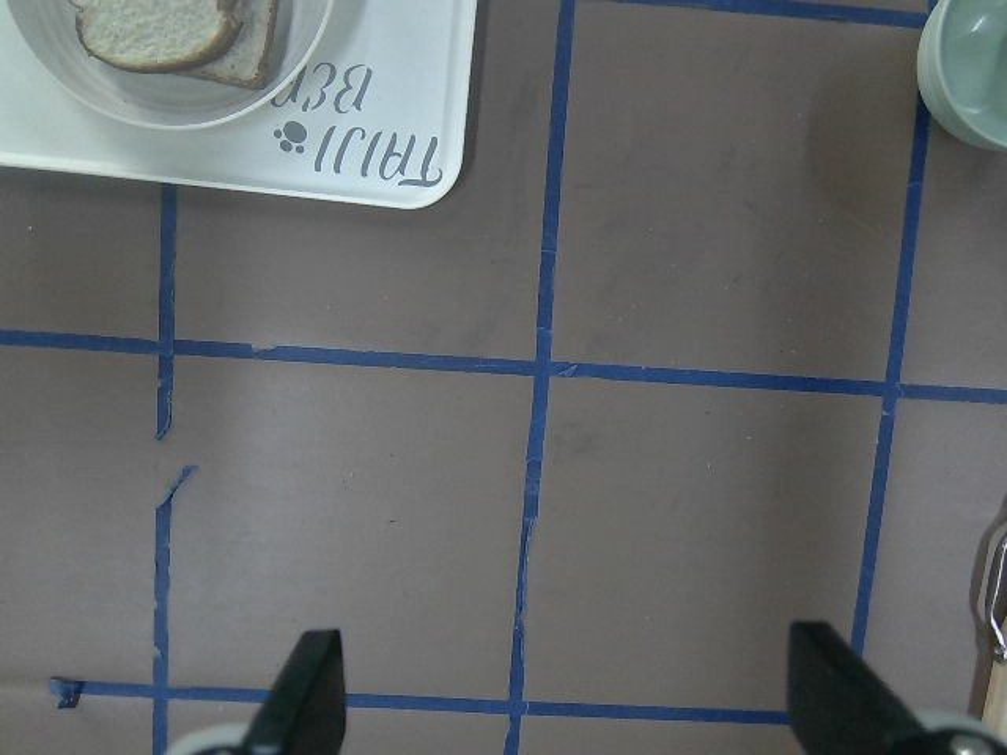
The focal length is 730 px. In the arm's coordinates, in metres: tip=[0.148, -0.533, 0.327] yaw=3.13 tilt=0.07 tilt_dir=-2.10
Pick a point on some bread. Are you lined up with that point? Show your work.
Bread: at (137, 35)
Going straight down, the gripper lands at: (510, 440)
Gap right in the picture ≈ -0.208 m
Gap up in the picture ≈ 0.246 m
Picture right, in the arm's axes = (cos(yaw), sin(yaw)) = (cos(3.13), sin(3.13)) = (-1.000, 0.012)
Picture up, in the arm's axes = (-sin(yaw), cos(yaw)) = (-0.012, -1.000)
Move = gap right × picture right + gap up × picture up = -0.208 × (-1.000, 0.012) + 0.246 × (-0.012, -1.000) = (0.205, -0.248) m
Goal = tip + move = (0.148, -0.533) + (0.205, -0.248) = (0.353, -0.781) m
Distance to move = √(0.205² + (-0.248)²) = 0.322 m
Lined up (within 0.02 m)? 0.322 ≥ 0.02, so no
